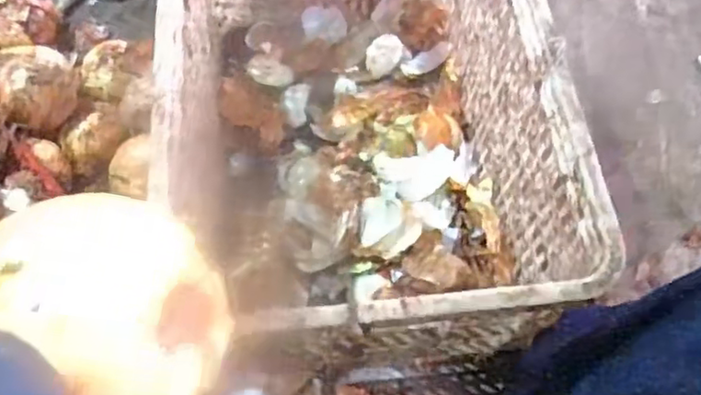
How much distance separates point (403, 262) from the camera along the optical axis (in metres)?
0.71

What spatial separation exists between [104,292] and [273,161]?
1.883 ft

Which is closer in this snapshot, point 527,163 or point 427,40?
point 527,163

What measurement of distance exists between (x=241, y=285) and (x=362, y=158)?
20.7 centimetres

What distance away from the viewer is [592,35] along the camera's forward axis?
94.1cm

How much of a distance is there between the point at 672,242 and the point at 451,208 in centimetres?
27.1

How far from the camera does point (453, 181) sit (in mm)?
729

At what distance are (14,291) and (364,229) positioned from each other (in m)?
0.53

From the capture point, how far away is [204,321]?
0.24m

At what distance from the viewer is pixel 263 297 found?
737mm

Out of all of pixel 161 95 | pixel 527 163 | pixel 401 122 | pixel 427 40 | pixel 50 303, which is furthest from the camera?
pixel 427 40

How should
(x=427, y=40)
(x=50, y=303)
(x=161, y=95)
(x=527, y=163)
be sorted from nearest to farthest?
(x=50, y=303), (x=161, y=95), (x=527, y=163), (x=427, y=40)

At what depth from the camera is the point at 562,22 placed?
3.148 feet

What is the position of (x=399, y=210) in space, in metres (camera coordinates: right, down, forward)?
(0.056, 0.014, 0.732)

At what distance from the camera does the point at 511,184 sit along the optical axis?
0.67 m

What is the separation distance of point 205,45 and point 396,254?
0.33m

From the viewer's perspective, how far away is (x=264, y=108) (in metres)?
0.83

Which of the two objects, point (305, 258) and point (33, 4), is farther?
point (33, 4)

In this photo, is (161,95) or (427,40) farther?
(427,40)

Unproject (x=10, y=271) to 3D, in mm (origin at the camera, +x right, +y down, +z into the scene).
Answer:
(-116, 25, 221)

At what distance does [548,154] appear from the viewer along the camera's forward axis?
0.57 meters

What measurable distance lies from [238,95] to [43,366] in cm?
64.7

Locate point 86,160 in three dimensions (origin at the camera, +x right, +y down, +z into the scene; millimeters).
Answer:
(-315, -45, 763)
